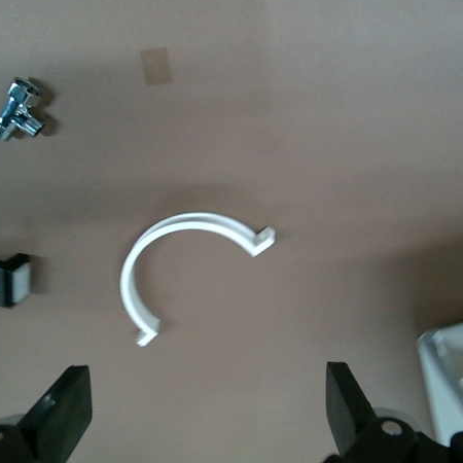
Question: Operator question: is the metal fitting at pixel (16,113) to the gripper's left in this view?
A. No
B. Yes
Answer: B. Yes

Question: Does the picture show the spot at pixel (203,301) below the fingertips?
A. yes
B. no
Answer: B. no

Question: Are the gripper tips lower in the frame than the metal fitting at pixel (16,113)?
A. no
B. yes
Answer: B. yes

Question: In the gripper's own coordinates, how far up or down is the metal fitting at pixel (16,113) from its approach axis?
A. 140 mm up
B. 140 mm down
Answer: A. 140 mm up

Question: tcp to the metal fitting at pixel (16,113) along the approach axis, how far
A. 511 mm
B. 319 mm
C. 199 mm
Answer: C. 199 mm

